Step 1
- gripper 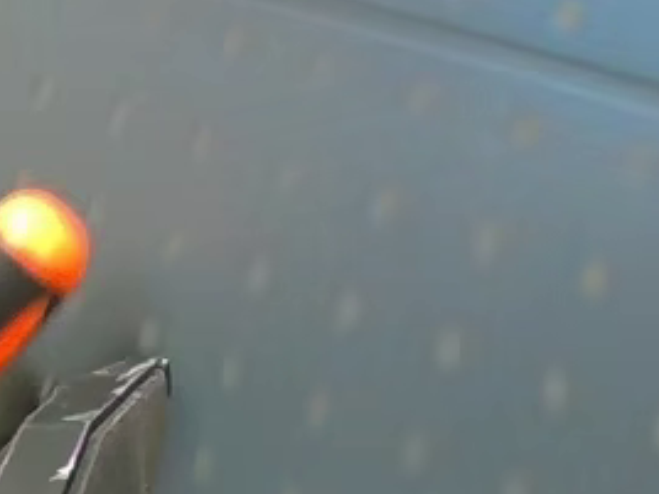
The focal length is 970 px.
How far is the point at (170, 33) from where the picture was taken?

9.9 in.

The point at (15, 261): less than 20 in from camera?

Yep.

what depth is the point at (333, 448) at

9.0 in.

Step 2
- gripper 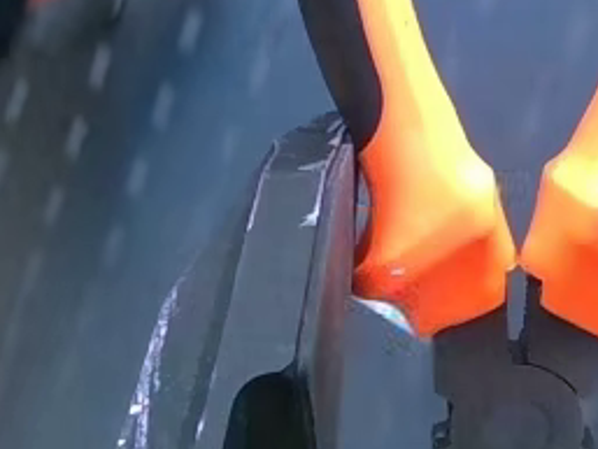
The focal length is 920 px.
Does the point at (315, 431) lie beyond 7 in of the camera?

Nope.

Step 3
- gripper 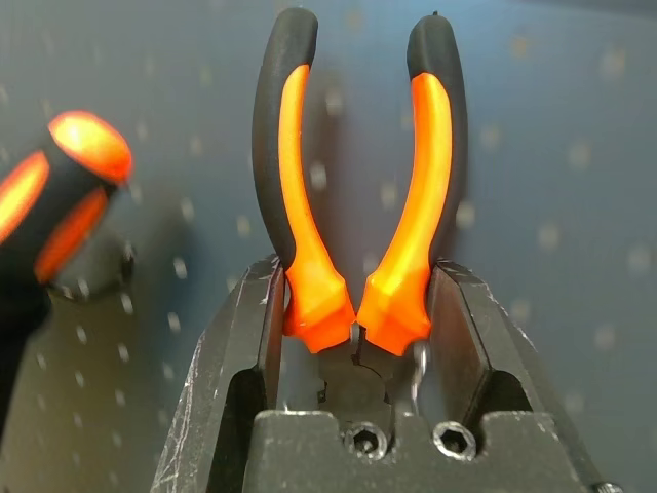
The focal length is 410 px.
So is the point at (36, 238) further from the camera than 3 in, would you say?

Yep.

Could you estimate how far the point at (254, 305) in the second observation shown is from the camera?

3.9 in.

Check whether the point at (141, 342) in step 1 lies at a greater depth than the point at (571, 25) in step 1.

Yep.

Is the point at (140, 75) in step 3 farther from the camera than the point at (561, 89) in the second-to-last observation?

Nope.

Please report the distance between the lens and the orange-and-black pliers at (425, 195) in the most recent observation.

4.8 in.

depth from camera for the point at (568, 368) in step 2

5.1 in.

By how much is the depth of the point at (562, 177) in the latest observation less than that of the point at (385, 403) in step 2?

5.8 in.

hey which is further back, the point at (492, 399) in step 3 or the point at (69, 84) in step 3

The point at (69, 84) in step 3.

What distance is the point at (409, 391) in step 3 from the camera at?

6.1 in.

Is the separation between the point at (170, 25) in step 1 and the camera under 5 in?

Nope.

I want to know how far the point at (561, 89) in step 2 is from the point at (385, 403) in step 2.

4.1 in.

